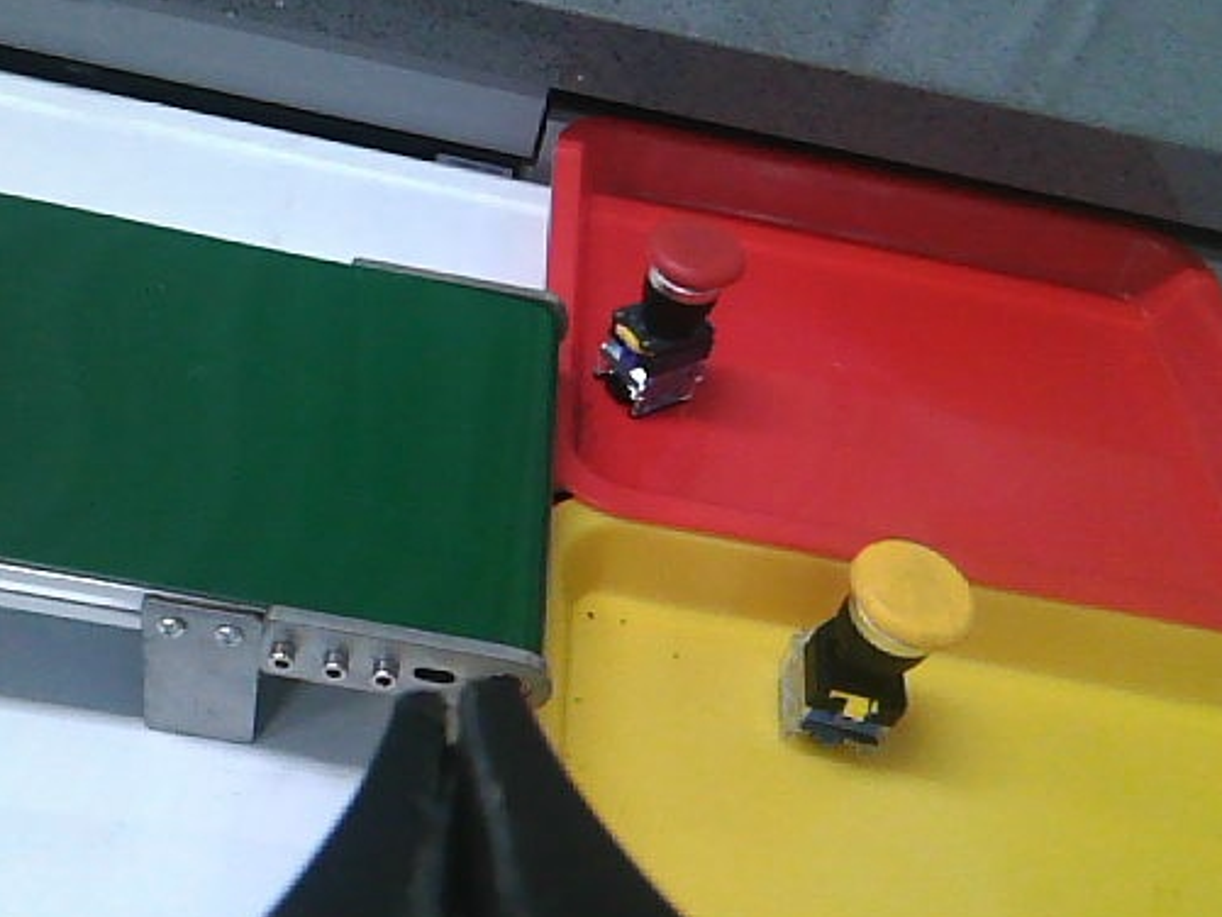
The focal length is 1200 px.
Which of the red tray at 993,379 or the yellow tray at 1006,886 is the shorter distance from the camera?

the yellow tray

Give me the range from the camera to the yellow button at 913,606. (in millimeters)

355 millimeters

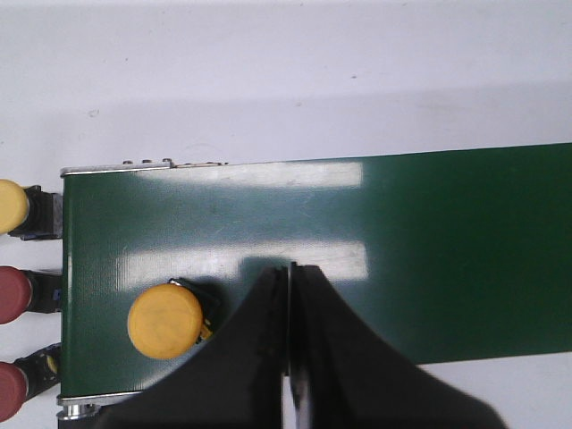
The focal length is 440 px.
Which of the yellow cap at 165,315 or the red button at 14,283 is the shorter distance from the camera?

the yellow cap

